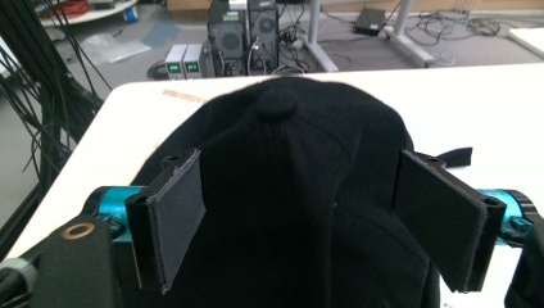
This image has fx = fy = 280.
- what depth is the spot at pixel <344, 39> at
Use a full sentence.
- The spot at pixel <344, 39> appears at a camera distance of 192.9 centimetres.
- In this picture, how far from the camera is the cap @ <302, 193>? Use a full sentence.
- Seen from the camera, the cap @ <302, 193> lies at a depth of 9.5 centimetres.
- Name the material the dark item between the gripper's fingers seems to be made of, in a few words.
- Soft woven fabric
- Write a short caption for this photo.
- Robot gripper over a black cap
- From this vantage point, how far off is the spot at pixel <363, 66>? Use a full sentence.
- Measured from the camera, the spot at pixel <363, 66> is 166.4 centimetres away.
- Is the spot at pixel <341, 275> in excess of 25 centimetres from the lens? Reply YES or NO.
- NO
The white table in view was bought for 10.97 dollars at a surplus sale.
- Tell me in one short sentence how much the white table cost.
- The white table cost 10.97 dollars.
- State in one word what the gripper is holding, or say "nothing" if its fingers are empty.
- Nothing
